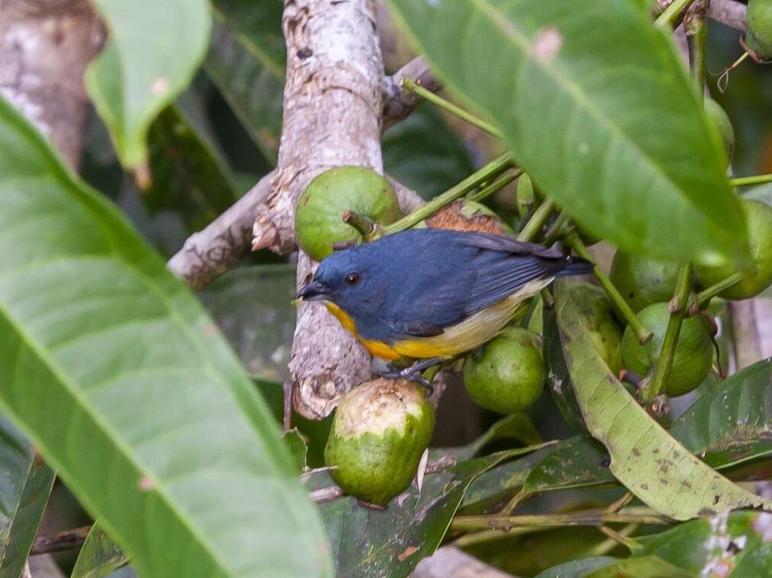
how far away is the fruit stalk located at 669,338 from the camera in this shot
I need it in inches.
15.3 inches
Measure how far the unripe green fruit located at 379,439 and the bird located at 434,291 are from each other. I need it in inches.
5.8 inches
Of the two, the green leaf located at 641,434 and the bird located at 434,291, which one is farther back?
the bird
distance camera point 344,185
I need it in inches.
16.3 inches
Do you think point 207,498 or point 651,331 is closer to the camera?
point 207,498
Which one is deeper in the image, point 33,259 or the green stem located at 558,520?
the green stem located at 558,520
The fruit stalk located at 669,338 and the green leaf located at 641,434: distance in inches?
1.1 inches
